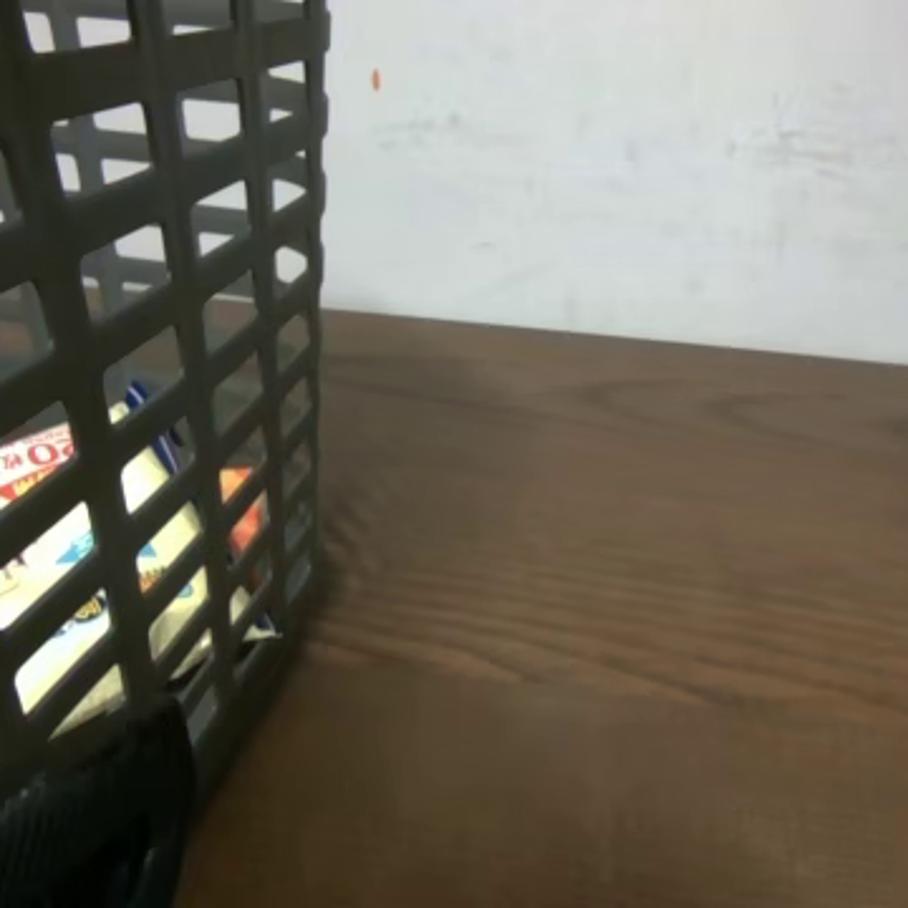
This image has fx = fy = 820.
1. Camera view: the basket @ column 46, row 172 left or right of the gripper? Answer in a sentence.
To line up with the basket, the gripper must shift left.
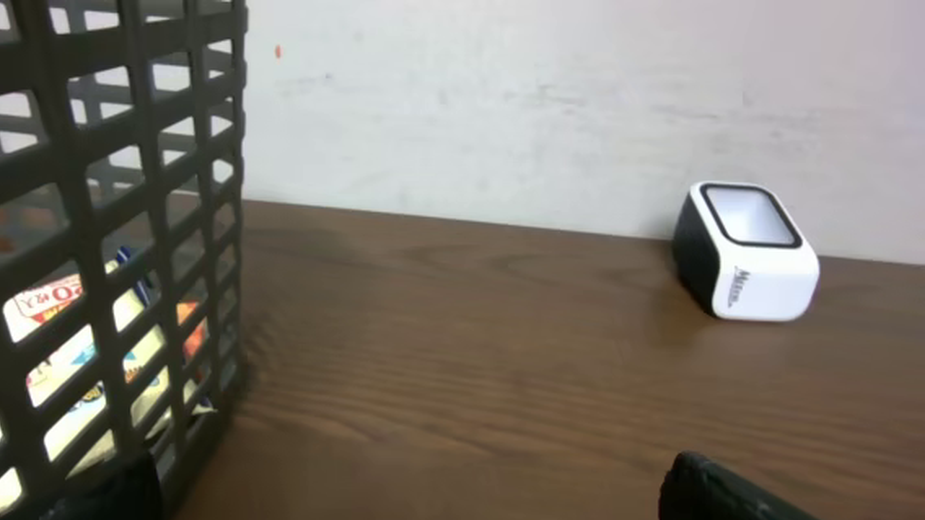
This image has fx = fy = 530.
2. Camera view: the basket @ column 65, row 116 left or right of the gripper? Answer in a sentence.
To line up with the basket, the gripper must shift left.
